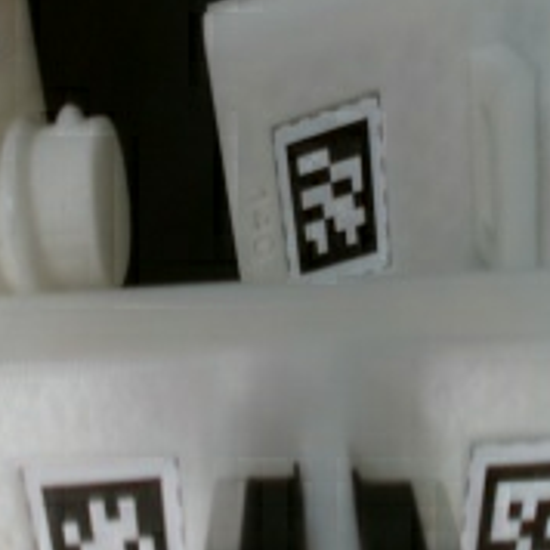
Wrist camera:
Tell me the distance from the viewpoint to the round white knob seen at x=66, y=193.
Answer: 9.1 centimetres.
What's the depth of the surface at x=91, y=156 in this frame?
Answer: 9.3 centimetres.
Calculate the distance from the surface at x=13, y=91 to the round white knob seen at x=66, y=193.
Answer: 3.1 centimetres.
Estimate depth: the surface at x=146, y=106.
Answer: 12.6 centimetres.
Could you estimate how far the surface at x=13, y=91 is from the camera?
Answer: 11.1 centimetres.
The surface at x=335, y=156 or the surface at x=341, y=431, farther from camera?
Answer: The surface at x=335, y=156.
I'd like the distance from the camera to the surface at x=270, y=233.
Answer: 12.1 centimetres.
